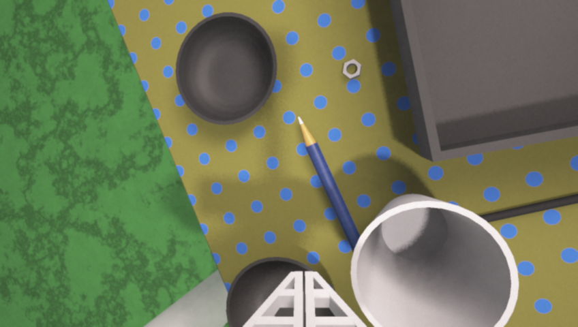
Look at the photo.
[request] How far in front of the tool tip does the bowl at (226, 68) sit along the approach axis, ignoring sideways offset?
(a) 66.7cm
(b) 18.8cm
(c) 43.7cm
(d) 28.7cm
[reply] b
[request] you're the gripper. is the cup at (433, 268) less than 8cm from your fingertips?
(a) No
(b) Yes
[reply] a
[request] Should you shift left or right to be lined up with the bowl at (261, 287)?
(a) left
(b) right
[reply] a
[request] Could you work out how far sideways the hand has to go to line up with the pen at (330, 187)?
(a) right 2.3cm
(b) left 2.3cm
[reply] a
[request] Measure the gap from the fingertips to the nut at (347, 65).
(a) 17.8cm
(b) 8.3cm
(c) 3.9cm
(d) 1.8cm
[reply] a
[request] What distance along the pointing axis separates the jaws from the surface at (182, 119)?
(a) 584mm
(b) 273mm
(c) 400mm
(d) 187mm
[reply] d
